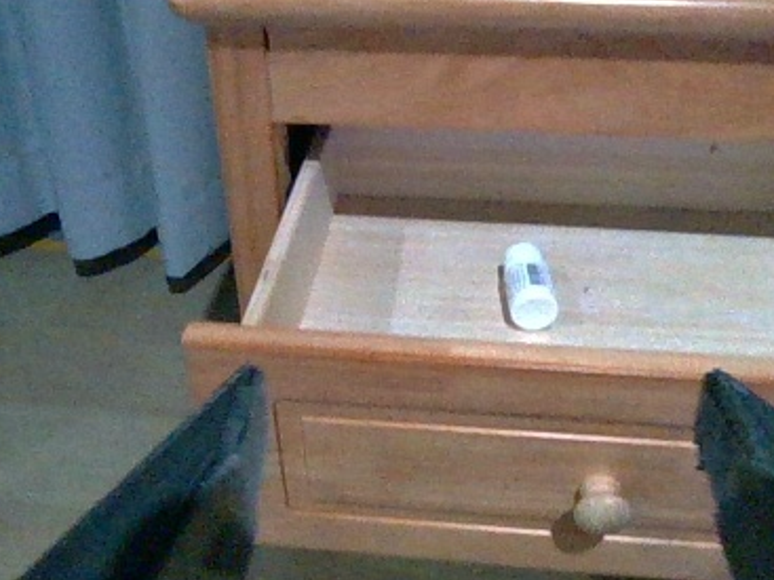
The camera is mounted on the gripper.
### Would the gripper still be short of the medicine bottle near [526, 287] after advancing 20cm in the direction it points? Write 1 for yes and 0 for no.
1

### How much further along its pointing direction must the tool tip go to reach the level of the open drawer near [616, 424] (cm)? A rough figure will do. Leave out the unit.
19

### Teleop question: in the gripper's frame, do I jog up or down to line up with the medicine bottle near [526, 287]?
down

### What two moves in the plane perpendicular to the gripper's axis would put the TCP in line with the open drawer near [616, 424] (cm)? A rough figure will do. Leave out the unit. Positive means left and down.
-8, 19

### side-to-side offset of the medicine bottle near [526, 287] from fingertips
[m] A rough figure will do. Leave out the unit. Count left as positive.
-0.07

